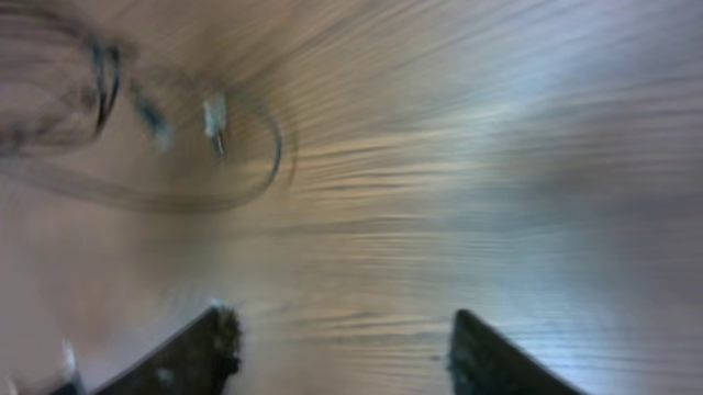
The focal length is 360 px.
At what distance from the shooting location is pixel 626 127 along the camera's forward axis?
0.21 meters

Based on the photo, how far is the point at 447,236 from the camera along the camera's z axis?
0.28 metres

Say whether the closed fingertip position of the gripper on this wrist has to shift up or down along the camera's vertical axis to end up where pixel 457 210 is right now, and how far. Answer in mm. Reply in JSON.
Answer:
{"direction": "up", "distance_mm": 24}

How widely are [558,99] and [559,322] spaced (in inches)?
6.22

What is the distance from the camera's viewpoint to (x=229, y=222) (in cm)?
41.5

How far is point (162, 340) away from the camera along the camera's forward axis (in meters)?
0.57

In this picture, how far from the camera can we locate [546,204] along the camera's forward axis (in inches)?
9.56

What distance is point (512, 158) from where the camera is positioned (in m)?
0.25

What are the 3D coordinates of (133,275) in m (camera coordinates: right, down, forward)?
(-0.344, 0.129, 0.567)

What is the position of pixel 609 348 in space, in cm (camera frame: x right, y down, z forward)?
(18.1, 10.6, 24.5)

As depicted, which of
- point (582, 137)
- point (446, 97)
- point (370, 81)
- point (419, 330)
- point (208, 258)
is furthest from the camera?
point (208, 258)

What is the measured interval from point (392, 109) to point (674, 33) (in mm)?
169

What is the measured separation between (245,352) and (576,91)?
1.500ft

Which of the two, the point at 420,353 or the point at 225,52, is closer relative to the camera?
the point at 420,353

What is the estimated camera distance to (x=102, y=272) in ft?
2.05

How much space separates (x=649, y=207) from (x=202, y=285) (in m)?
0.47

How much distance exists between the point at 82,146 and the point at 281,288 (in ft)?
1.35

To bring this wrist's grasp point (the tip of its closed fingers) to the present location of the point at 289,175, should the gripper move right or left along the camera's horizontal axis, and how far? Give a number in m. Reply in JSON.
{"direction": "left", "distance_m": 0.057}

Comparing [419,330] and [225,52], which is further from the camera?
[225,52]

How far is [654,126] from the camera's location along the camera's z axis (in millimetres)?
204

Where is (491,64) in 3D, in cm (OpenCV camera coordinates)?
(9.7, -8.9, 23.9)

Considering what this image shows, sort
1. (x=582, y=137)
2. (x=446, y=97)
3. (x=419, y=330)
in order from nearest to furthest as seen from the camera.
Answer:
(x=582, y=137) → (x=446, y=97) → (x=419, y=330)

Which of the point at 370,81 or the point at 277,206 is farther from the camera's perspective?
the point at 277,206

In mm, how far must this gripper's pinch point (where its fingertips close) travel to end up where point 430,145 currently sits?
203

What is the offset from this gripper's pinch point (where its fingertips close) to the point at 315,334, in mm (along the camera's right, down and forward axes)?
(-35, 117, 294)

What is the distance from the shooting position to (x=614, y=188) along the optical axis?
0.725ft

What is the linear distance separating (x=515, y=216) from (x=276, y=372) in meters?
0.35
